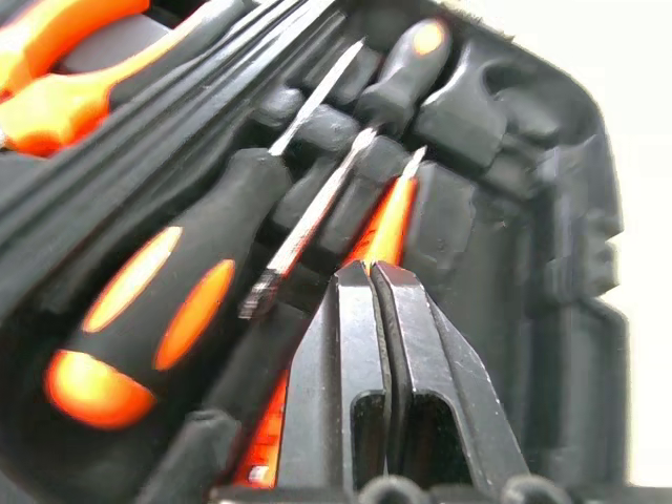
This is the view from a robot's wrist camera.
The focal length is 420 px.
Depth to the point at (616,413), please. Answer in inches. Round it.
4 inches.

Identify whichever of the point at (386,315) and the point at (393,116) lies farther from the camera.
The point at (393,116).

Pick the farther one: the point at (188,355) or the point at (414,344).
The point at (188,355).

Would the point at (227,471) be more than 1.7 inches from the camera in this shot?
Yes.

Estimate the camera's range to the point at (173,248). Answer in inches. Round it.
4 inches.

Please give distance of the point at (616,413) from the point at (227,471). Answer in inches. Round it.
4 inches.

